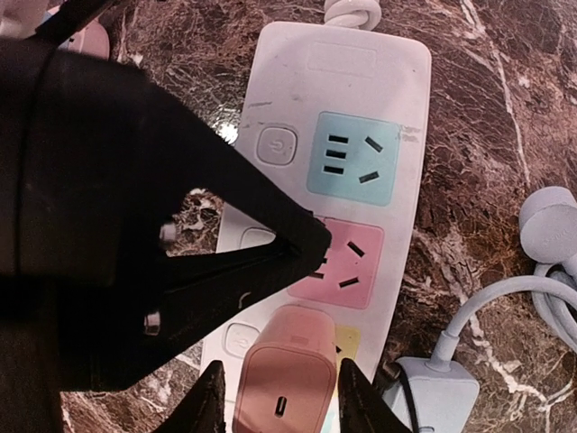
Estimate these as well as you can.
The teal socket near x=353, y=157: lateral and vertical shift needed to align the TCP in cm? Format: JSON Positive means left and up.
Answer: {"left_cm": -2.8, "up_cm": 5.8}
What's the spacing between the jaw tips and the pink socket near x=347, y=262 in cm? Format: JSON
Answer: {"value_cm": 4.9}
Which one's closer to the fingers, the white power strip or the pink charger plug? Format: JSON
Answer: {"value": "pink charger plug"}
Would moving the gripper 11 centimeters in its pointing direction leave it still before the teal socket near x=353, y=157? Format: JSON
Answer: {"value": false}
